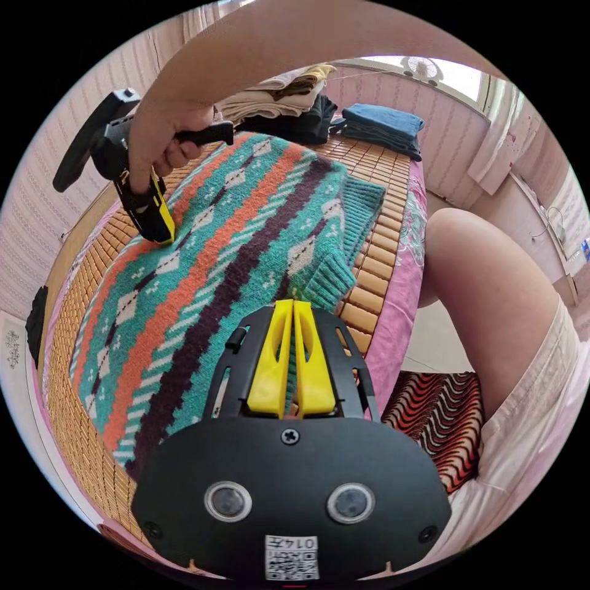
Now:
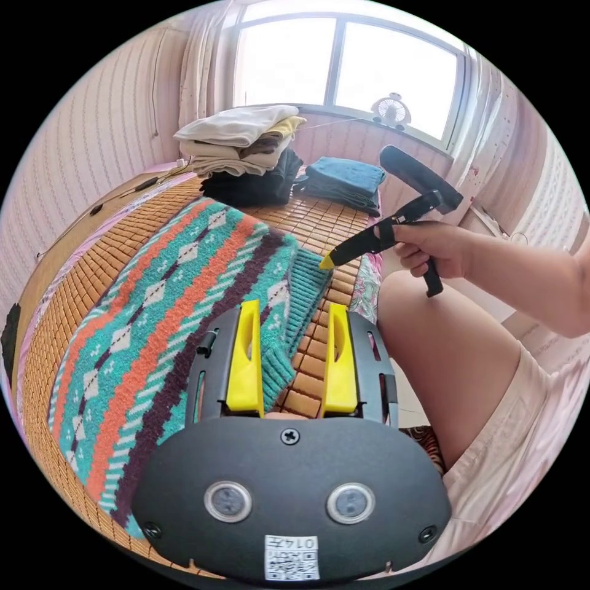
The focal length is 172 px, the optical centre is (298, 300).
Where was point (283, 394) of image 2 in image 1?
[339, 306]
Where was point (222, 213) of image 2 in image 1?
[267, 142]
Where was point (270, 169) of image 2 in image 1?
[306, 111]
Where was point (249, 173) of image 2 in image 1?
[285, 114]
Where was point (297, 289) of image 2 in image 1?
[349, 210]
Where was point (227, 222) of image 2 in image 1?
[272, 149]
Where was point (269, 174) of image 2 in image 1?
[305, 115]
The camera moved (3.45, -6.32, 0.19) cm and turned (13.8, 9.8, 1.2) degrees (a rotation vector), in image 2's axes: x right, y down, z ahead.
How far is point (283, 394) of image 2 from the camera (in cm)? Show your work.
In image 1: (339, 306)
Lens distortion: too large to triangulate
Depth by eye: about 19.6 cm
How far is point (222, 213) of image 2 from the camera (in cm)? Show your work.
In image 1: (267, 142)
Lens distortion: too large to triangulate
Depth by eye: about 27.3 cm
